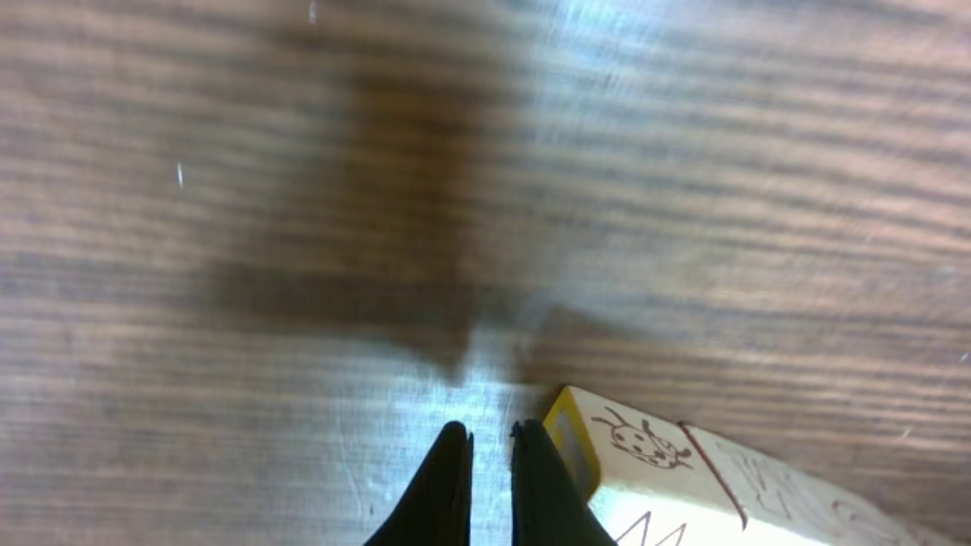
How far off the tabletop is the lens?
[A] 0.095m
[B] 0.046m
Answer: [A]
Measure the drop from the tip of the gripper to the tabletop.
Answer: 0.016m
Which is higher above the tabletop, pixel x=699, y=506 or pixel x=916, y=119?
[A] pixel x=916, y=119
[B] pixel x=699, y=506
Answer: [B]
